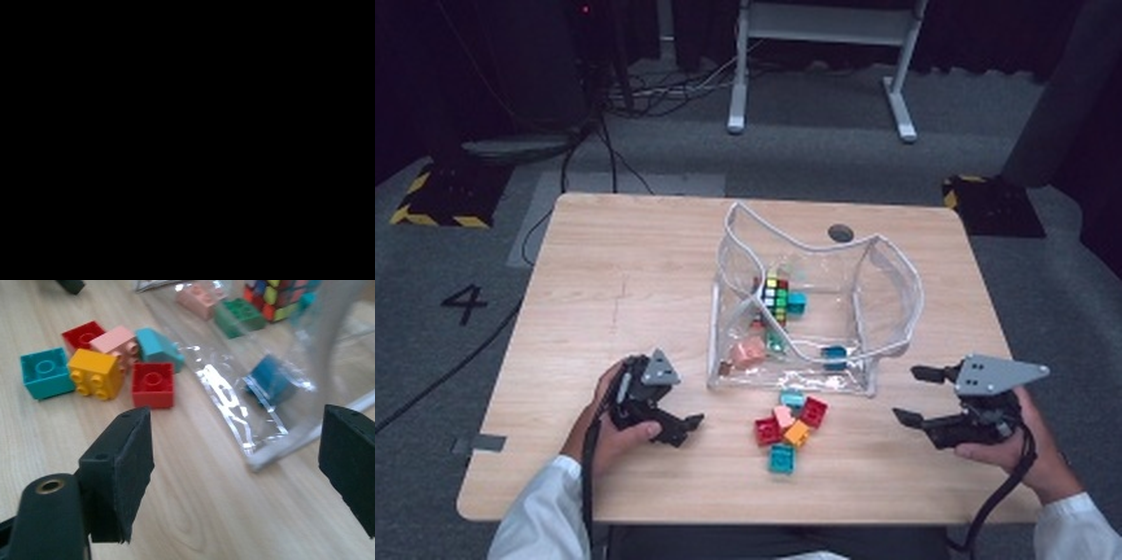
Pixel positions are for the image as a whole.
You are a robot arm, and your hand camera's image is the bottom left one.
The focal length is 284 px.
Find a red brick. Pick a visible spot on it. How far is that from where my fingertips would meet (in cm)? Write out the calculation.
Where the fingertips would meet: pixel (234, 421), depth ≈ 11.2 cm
Red brick: pixel (153, 385), depth ≈ 21.5 cm
Forward = object depth − fingertip depth = 21.5 − 11.2 = 10.3 cm
Right of the fingertips ≈ -5.3 cm
Down from the fingertips ≈ -2.1 cm
Total distance = √(forward² + right² + down²) = √(10.3² + (-5.3)² + (-2.1)²) = 11.8 cm
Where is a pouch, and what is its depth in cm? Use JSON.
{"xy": [329, 346], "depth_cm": 11.3}
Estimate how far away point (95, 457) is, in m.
0.067
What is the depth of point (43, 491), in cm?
6.2
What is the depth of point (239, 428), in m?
0.225
